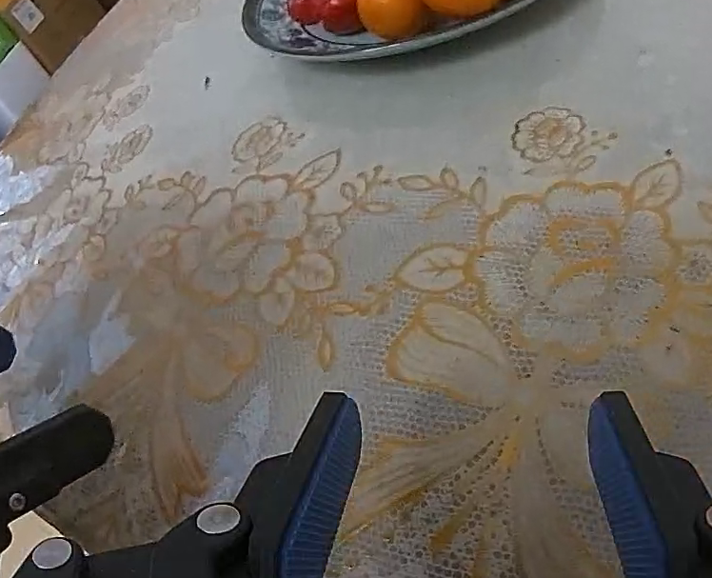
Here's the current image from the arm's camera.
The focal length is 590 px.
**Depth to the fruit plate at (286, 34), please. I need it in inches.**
10.1 inches.

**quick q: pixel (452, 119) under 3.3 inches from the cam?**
Nope.

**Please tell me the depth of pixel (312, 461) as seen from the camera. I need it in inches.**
3.7 inches.

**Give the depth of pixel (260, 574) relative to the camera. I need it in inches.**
2.8 inches.

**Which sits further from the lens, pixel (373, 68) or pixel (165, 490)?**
Pixel (373, 68).

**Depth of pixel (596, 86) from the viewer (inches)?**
7.2 inches.

